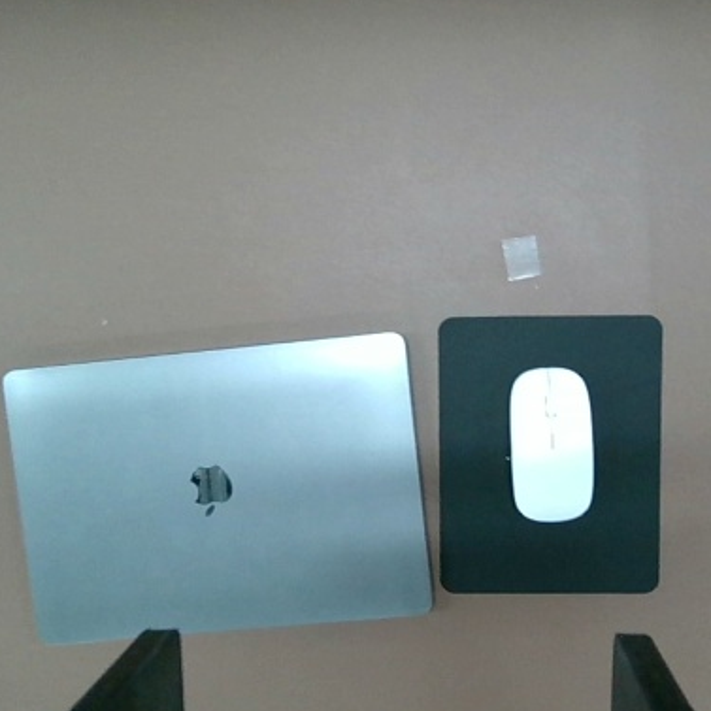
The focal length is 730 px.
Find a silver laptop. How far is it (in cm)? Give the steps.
Position in the image: (215, 489)
Edge pixels: (22, 511), (418, 472)
Apparent span = sqrt((418 - 22)^2 + (511 - 472)^2) = 398 px
Real span: about 30.1 cm
Depth = focal length * real span / apparent span = 730 * 30.1 / 398 = 55.2 cm
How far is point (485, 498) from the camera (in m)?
0.547
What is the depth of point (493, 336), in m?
0.538
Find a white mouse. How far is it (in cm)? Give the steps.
Position in the image: (549, 398)
Edge pixels: (551, 368), (551, 521)
Apparent span = 521 - 368 = 153 px
Real span: about 11.2 cm
Depth = focal length * real span / apparent span = 730 * 11.2 / 153 = 53.4 cm
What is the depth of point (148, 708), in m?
0.135
